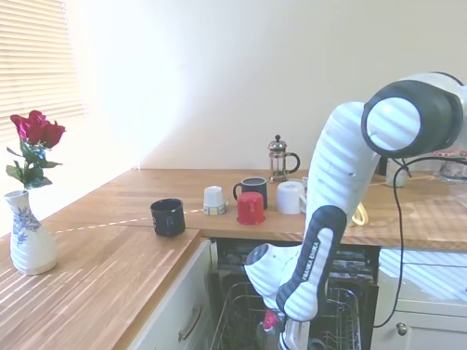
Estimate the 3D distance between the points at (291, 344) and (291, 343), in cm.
0.5
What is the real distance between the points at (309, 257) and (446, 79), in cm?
34.5
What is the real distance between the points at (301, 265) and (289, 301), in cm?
8.1
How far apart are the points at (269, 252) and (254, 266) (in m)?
0.05
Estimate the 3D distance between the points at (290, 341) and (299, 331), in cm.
5.6
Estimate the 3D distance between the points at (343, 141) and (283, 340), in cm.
44.9
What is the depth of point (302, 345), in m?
0.84
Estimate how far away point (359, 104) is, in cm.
60.4
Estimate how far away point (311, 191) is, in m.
0.67
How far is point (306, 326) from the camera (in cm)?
90.3
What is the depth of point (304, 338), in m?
0.87
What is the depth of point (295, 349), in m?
0.82
